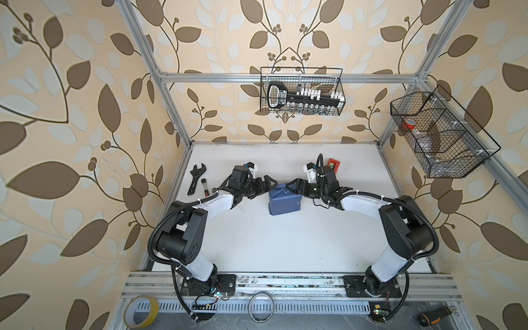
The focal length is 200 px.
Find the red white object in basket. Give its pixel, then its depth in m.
(409, 123), 0.897 m
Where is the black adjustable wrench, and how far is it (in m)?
(196, 172), 1.080 m
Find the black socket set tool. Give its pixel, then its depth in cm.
(302, 101), 86.9 cm
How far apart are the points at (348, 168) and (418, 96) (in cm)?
45.7
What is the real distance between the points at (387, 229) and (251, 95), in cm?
82.4
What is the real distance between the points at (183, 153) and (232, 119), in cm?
39.0
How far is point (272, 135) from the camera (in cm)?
122.4
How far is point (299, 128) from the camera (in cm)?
118.0
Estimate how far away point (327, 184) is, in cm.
73.5
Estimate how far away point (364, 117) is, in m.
1.12
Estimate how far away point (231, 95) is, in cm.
101.4
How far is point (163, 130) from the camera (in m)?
1.04
